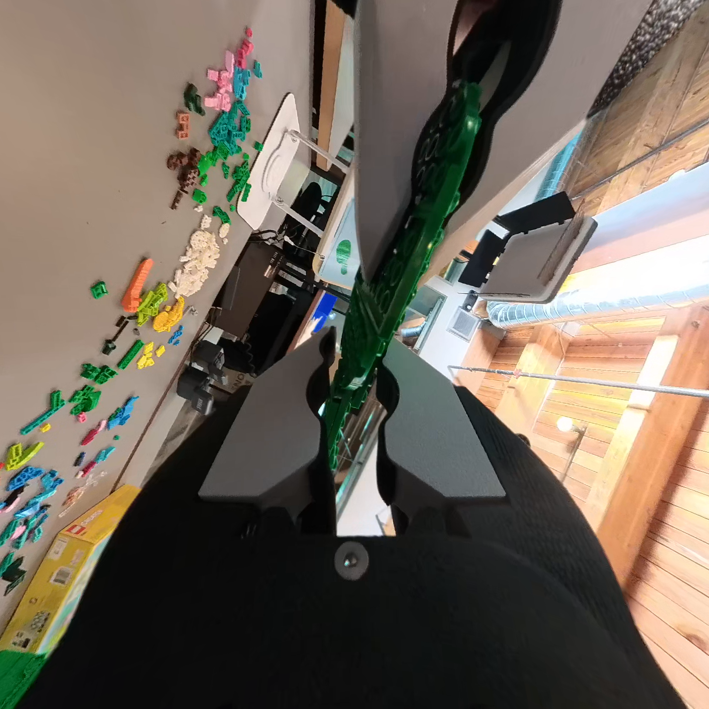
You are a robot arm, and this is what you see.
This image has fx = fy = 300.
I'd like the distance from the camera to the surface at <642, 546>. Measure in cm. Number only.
195.2
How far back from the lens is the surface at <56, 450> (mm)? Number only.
390
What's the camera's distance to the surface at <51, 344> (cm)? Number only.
30.1
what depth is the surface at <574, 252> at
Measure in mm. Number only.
657
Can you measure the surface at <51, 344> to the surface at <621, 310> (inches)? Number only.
110.3
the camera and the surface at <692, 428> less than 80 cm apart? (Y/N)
N.
